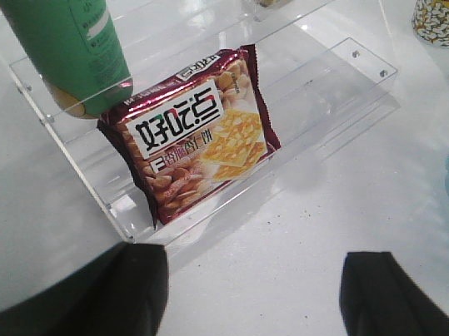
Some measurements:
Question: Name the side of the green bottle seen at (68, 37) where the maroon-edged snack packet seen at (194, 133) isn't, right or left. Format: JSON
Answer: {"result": "left"}

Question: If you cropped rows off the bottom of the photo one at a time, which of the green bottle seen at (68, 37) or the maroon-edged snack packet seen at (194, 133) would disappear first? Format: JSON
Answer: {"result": "the maroon-edged snack packet"}

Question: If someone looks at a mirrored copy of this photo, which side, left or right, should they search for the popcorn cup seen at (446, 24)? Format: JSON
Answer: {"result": "left"}

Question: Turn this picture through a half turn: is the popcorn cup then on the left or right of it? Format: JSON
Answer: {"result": "left"}

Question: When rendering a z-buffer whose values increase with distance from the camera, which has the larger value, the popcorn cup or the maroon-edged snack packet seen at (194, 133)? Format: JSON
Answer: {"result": "the popcorn cup"}

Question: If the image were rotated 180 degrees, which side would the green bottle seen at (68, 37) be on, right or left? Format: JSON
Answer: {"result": "right"}

